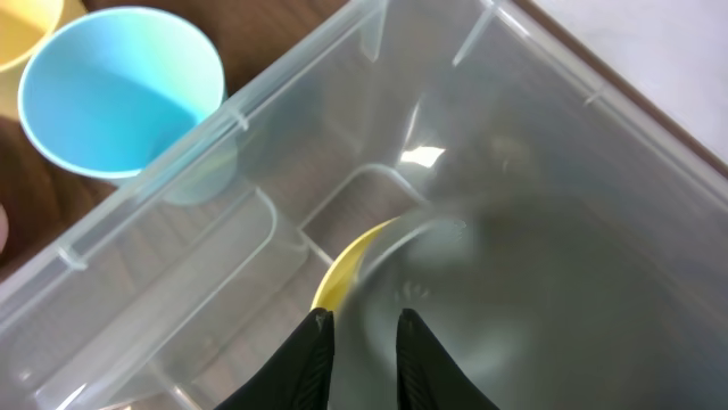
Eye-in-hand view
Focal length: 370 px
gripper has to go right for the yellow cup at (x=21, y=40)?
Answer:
no
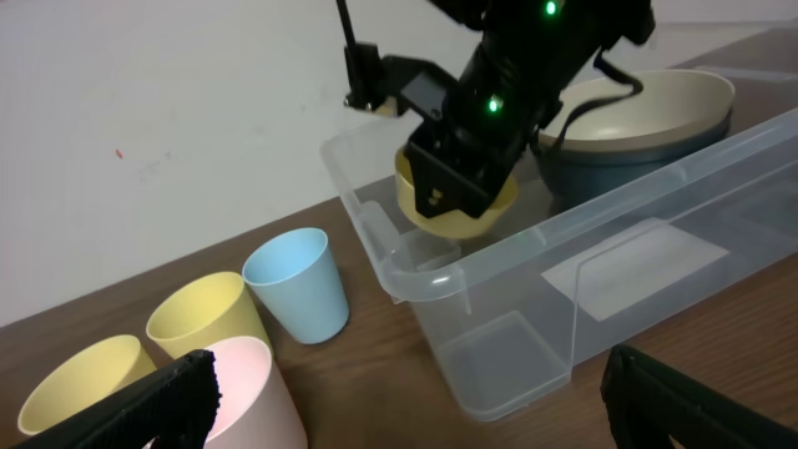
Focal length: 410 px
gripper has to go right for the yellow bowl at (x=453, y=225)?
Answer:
yes
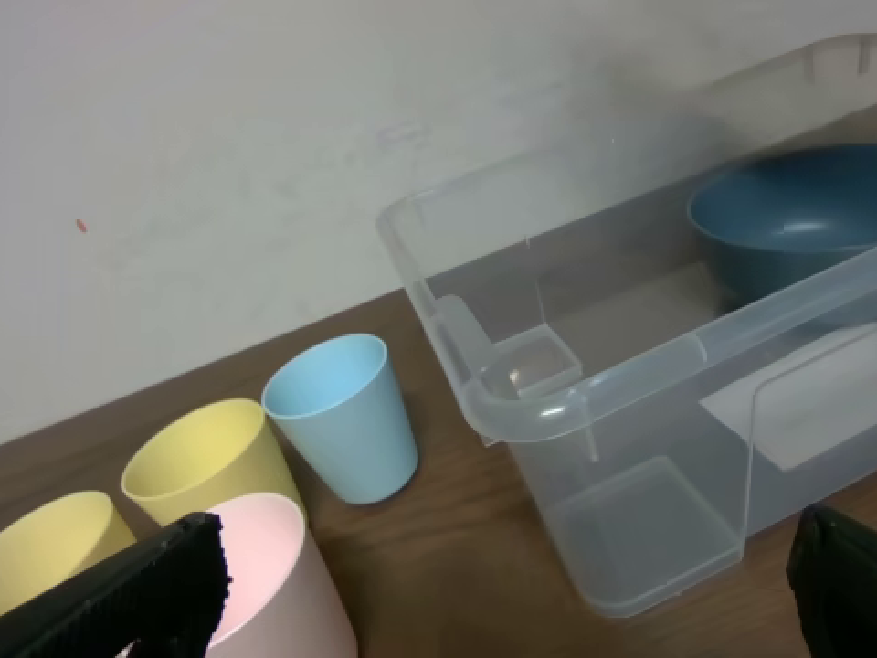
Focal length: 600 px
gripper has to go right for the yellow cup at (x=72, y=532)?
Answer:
no
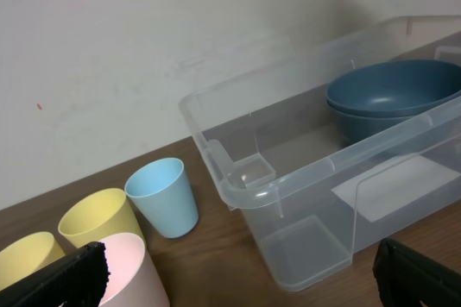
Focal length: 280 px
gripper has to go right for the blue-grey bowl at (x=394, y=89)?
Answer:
yes
